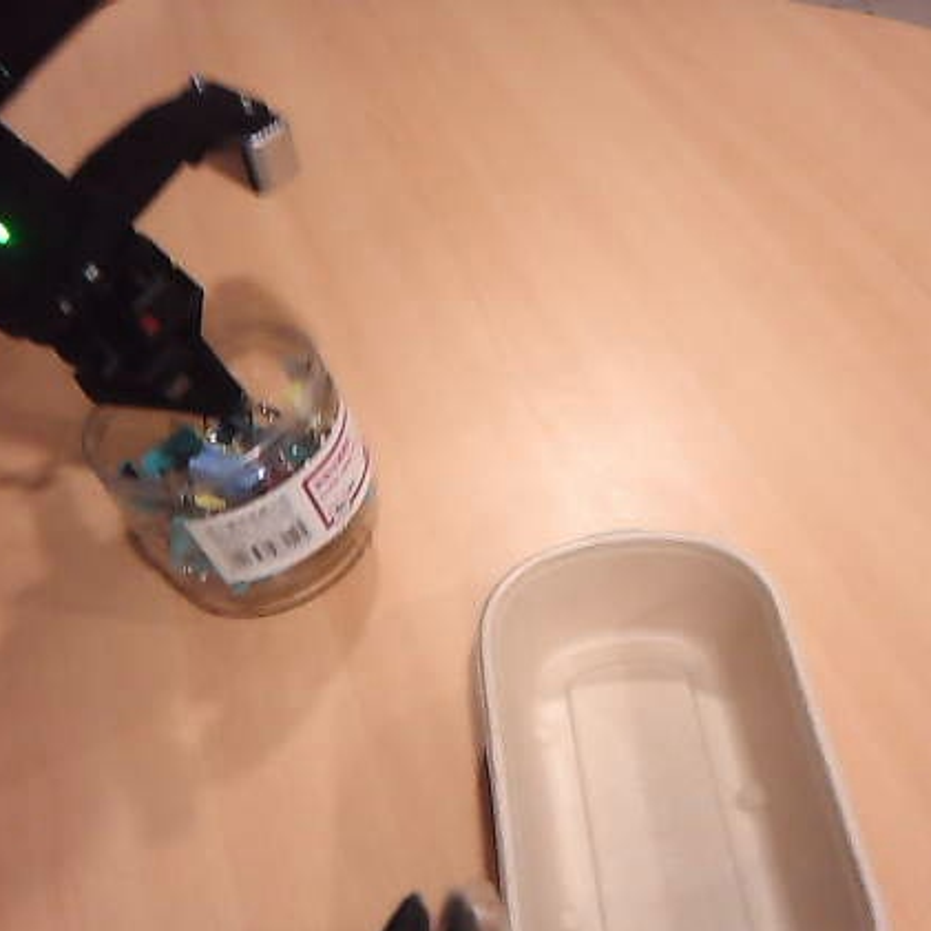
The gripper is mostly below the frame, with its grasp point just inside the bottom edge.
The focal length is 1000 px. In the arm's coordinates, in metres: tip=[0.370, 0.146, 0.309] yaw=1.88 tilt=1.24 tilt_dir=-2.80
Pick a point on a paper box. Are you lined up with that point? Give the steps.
Paper box: pixel (673, 799)
Where the gripper would land, going straight down: below the picture
Offset right in the picture ≈ 0.042 m
Offset up in the picture ≈ 0.134 m
Picture right, in the arm's axes = (cos(yaw), sin(yaw)) = (cos(1.88), sin(1.88)) = (-0.304, 0.953)
Picture up, in the arm's axes = (-sin(yaw), cos(yaw)) = (-0.953, -0.304)
Move = offset right * picture right + offset up * picture up = 0.042 * (-0.304, 0.953) + 0.134 * (-0.953, -0.304) = (-0.140, -0.001) m
Target = tip + move = (0.370, 0.146) + (-0.140, -0.001) = (0.230, 0.145) m
Distance to move = sqrt((-0.140)^2 + (-0.001)^2) = 0.140 m
Lined up (within 0.02 m)? 0.140 >= 0.02, so no
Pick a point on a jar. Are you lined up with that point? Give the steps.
Jar: pixel (253, 498)
Where the gripper would land, going straight down: below the picture
Offset right in the picture ≈ -0.113 m
Offset up in the picture ≈ 0.220 m
Picture right, in the arm's axes = (cos(yaw), sin(yaw)) = (cos(1.88), sin(1.88)) = (-0.304, 0.953)
Picture up, in the arm's axes = (-sin(yaw), cos(yaw)) = (-0.953, -0.304)
Move = offset right * picture right + offset up * picture up = -0.113 * (-0.304, 0.953) + 0.220 * (-0.953, -0.304) = (-0.175, -0.175) m
Target = tip + move = (0.370, 0.146) + (-0.175, -0.175) = (0.195, -0.029) m
Distance to move = sqrt((-0.175)^2 + (-0.175)^2) = 0.247 m
Lined up (within 0.02 m)? 0.247 >= 0.02, so no
